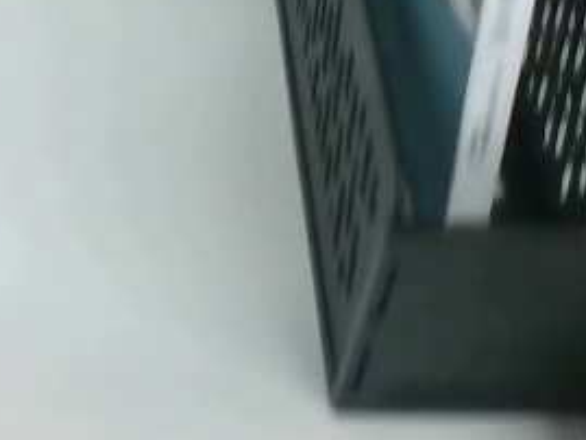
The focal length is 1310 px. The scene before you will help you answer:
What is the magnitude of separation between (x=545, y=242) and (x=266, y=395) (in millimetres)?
120

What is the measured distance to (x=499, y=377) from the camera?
41.9 cm

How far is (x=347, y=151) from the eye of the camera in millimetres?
426

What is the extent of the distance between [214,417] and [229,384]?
0.046ft

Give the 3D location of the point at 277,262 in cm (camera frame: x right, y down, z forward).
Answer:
(-0.6, 1.6, 48.0)

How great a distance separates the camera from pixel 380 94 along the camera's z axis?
39.2 cm

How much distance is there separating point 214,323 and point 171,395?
3.4cm

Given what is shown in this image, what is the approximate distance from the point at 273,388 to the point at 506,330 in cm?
8.7

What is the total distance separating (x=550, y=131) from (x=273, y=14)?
13.6cm

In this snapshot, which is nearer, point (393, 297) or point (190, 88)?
point (393, 297)

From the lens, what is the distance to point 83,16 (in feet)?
1.823

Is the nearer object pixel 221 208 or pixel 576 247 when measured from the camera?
pixel 576 247

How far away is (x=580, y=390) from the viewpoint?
42.9cm

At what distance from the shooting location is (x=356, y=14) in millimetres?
426

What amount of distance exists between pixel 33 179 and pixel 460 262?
0.188m

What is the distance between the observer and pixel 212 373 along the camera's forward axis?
44.2cm

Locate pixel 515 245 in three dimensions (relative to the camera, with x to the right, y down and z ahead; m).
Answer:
(0.062, 0.007, 0.365)

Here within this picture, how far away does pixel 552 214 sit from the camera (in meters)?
0.506

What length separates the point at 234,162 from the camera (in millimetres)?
511

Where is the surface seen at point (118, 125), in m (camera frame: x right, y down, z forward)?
(-0.068, -0.037, 0.515)
